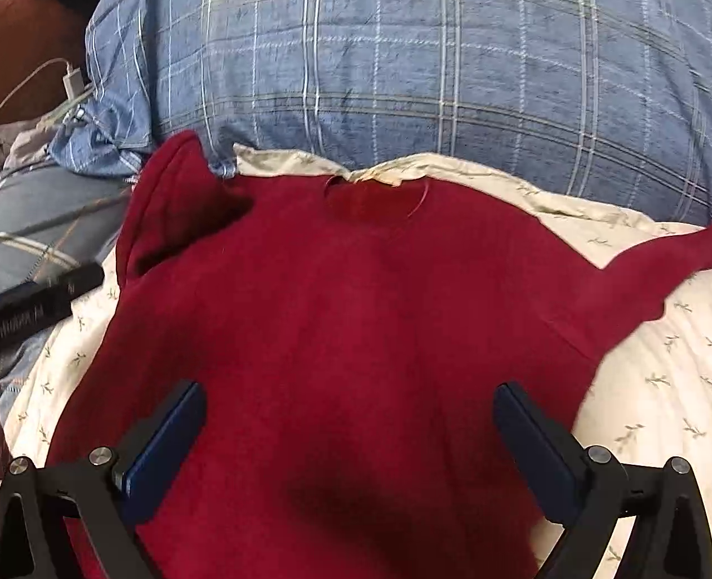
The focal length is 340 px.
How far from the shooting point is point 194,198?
0.268m

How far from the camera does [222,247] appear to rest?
281mm

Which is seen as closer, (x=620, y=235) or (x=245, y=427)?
(x=245, y=427)

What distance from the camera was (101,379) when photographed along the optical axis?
0.636 ft

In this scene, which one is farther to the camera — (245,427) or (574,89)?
(574,89)

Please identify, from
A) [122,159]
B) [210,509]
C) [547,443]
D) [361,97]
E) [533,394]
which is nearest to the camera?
[547,443]

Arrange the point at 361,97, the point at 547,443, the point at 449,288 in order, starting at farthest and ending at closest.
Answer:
the point at 361,97, the point at 449,288, the point at 547,443

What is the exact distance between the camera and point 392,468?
0.487 ft

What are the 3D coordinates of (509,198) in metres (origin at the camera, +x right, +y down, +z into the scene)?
(0.156, -0.091, 0.315)

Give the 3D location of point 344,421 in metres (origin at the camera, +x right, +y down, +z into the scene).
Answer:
(-0.006, 0.068, 0.168)

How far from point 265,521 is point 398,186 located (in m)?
0.295

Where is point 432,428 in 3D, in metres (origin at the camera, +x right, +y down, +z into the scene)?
(0.039, 0.071, 0.162)

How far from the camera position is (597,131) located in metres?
0.269

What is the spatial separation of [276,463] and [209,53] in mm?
459

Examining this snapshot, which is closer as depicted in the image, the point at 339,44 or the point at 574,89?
the point at 574,89

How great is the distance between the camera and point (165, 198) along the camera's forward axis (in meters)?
0.254

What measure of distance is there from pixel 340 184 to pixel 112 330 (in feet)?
0.840

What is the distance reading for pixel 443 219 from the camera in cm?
28.6

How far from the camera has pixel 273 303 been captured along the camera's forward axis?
23.2cm

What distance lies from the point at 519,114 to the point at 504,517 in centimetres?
34.6

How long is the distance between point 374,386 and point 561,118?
0.322 meters

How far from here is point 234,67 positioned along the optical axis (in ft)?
1.122

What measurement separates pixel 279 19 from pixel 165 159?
22.2 centimetres
